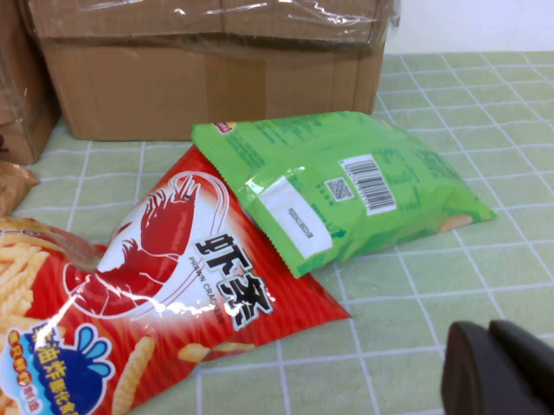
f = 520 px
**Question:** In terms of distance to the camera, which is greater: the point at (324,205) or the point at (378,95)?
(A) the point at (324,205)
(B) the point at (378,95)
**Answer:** B

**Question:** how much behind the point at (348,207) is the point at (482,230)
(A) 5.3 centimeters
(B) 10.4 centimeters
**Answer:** B

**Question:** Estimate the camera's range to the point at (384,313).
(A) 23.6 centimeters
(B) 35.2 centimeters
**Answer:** B

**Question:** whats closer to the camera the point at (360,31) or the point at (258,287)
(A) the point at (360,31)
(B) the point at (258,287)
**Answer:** B

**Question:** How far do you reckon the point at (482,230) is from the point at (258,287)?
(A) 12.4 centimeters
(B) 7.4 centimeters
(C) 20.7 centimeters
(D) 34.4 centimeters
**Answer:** C

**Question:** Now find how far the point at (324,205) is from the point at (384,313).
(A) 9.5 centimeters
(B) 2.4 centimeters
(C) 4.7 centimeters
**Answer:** A

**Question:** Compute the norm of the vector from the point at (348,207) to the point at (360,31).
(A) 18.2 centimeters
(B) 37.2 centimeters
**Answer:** A

